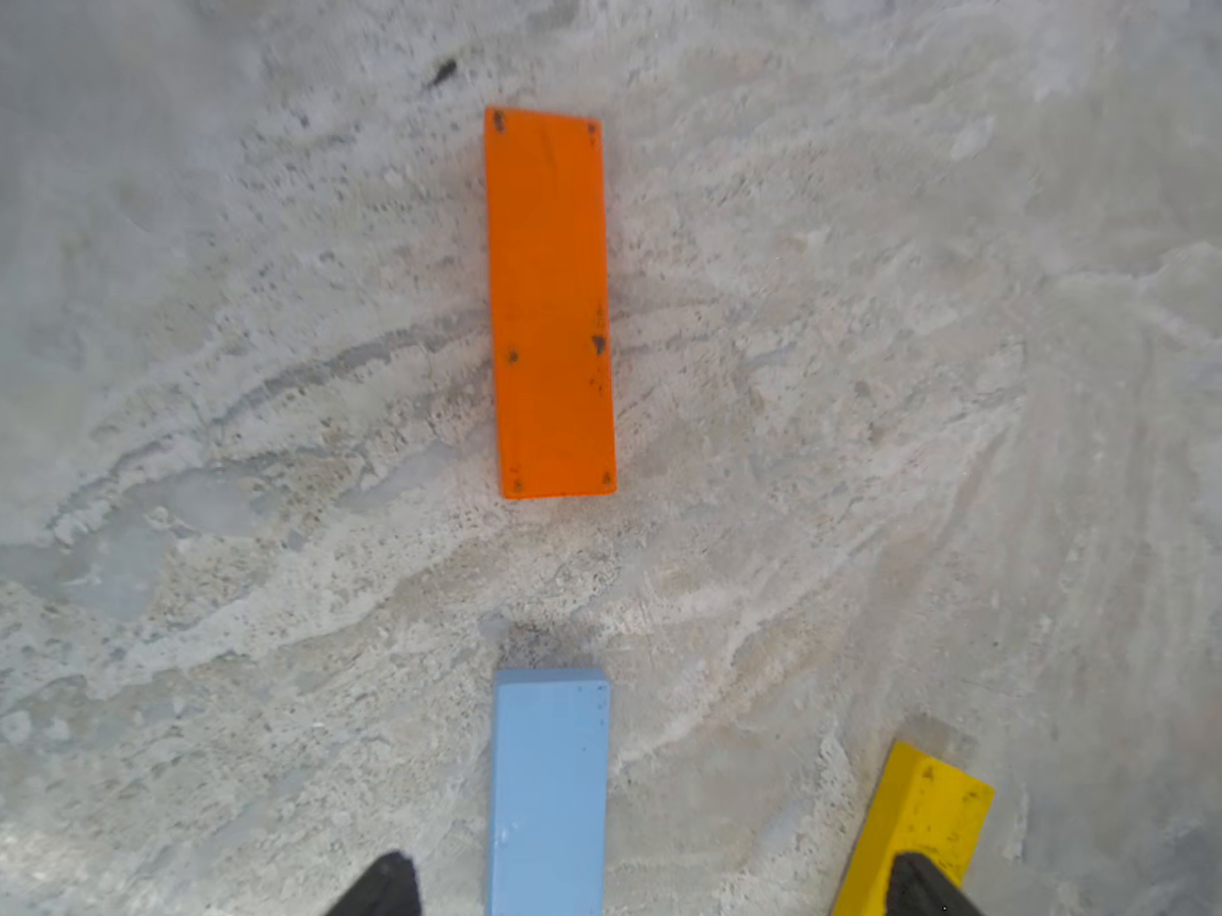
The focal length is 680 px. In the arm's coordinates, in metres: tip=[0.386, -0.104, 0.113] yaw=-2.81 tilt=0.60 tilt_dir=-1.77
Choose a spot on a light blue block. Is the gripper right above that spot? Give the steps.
Light blue block: pixel (550, 807)
Where the gripper would land: (555, 726)
Gap right in the image: about -0.001 m
Gap up in the image: about -0.019 m
Image right, in the arm's axes = (cos(yaw), sin(yaw)) = (cos(-2.81), sin(-2.81)) = (-0.946, -0.326)
Image up, in the arm's axes = (-sin(yaw), cos(yaw)) = (0.326, -0.946)
Move = gap right * image right + gap up * image up = -0.001 * (-0.946, -0.326) + (-0.019) * (0.326, -0.946) = (-0.005, 0.018) m
Goal = tip + move = (0.386, -0.104) + (-0.005, 0.018) = (0.381, -0.086) m
Length of the move = sqrt((-0.005)^2 + 0.018^2) = 0.019 m
Lined up (within 0.02 m)? 0.019 < 0.02, so yes
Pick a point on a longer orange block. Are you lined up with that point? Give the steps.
Longer orange block: pixel (550, 303)
Where the gripper would land: (555, 726)
Gap right in the image: about -0.003 m
Gap up in the image: about 0.097 m
Image right, in the arm's axes = (cos(yaw), sin(yaw)) = (cos(-2.81), sin(-2.81)) = (-0.946, -0.326)
Image up, in the arm's axes = (-sin(yaw), cos(yaw)) = (0.326, -0.946)
Move = gap right * image right + gap up * image up = -0.003 * (-0.946, -0.326) + 0.097 * (0.326, -0.946) = (0.034, -0.091) m
Goal = tip + move = (0.386, -0.104) + (0.034, -0.091) = (0.420, -0.195) m
Length of the move = sqrt(0.034^2 + (-0.091)^2) = 0.097 m
Lined up (within 0.02 m)? 0.097 >= 0.02, so no
